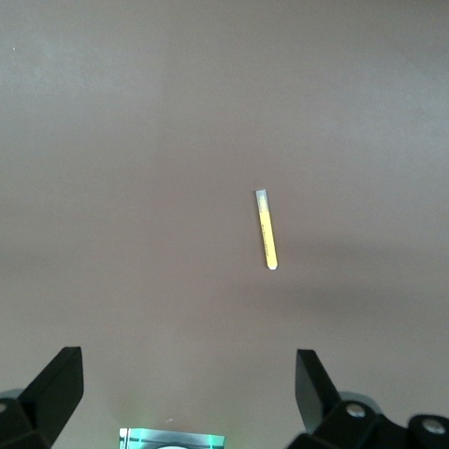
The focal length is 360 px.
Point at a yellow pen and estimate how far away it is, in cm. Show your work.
Location: (267, 228)
Edge pixels: (260, 190), (273, 270)
Span in the image = √((273 - 260)² + (270 - 190)²) = 81 px
Physical span ≈ 13.3 cm
Depth = focal length · physical span / span in the image = 360 · 13.3 / 81 = 59.1 cm
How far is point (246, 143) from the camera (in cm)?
55.6
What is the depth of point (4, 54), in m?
0.515
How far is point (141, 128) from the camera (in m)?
0.545
